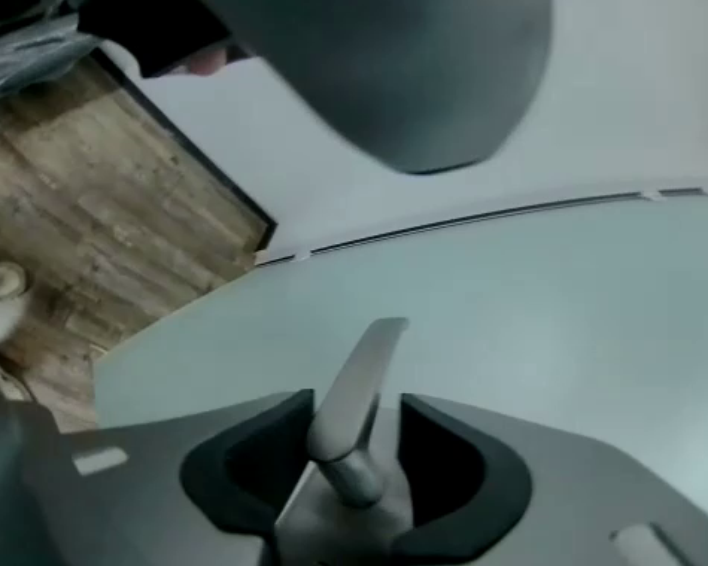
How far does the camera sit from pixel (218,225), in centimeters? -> Around 100.5 centimetres.
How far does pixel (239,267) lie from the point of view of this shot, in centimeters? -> Around 112.0 centimetres.
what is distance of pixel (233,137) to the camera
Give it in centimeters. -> Roughly 74.5 centimetres from the viewpoint.
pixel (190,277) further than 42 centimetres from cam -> yes
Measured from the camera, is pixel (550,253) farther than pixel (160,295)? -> no
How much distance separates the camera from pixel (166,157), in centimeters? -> Around 75.8 centimetres.
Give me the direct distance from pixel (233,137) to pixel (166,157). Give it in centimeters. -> Roughly 35.3 centimetres in a straight line.
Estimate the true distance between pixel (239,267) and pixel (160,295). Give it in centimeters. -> Roughly 41.5 centimetres.
